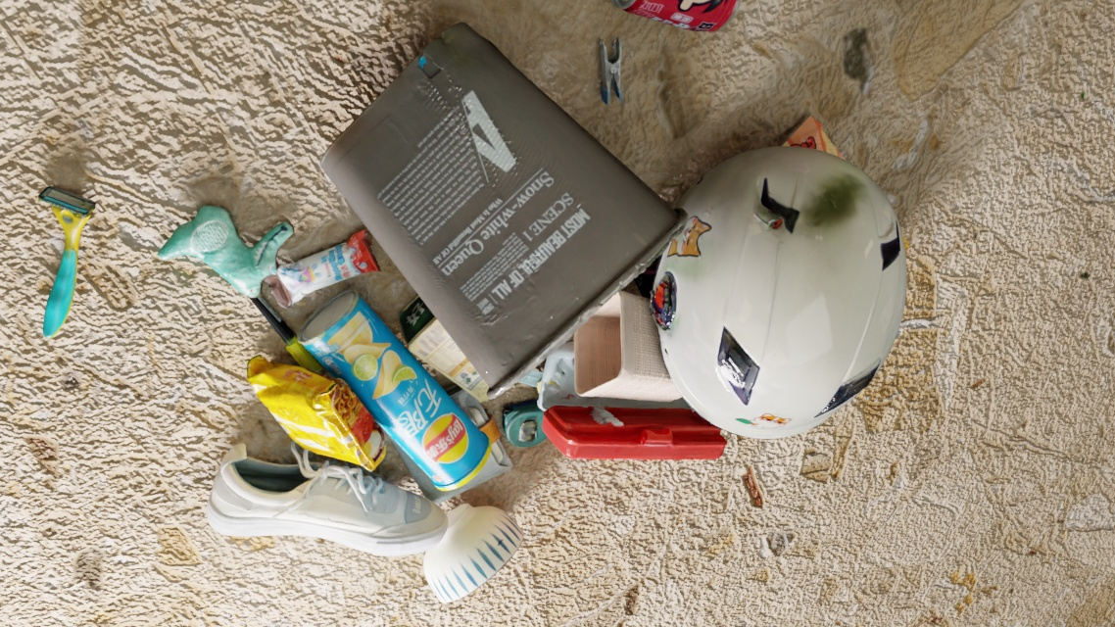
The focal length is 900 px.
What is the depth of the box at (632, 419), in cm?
94.2
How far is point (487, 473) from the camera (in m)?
0.93
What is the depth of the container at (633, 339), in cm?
89.1
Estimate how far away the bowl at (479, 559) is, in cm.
98.6
